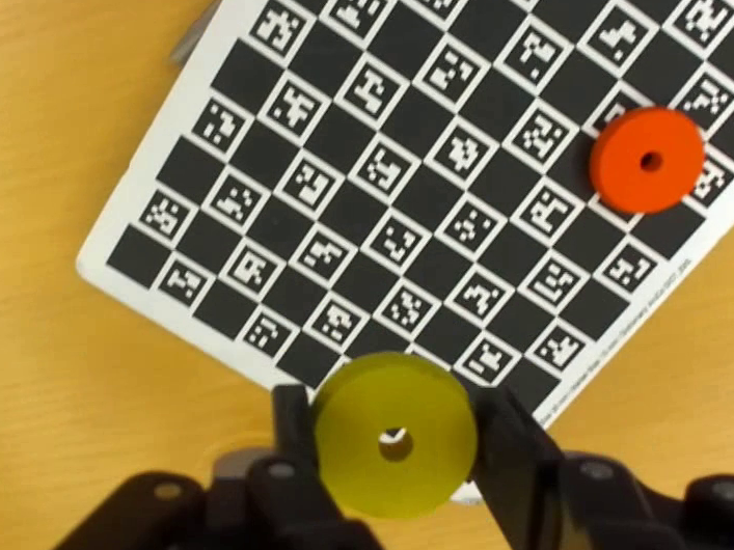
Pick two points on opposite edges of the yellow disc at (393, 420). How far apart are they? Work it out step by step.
Real size ≈ 3.7 cm
Endpoints: (387, 352), (403, 519)
Apparent size = √((403 − 387)² + (519 − 352)²) = 168 px
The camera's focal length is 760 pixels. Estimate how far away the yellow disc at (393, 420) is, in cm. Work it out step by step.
Distance = focal length × real size / apparent size = 760 × 3.7 / 168 = 16.7 cm
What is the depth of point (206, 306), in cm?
30.6
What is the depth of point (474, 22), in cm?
26.2
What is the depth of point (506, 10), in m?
0.260
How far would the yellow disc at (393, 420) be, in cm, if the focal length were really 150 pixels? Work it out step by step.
Distance = focal length × real size / apparent size = 150 × 3.7 / 168 = 3.3 cm
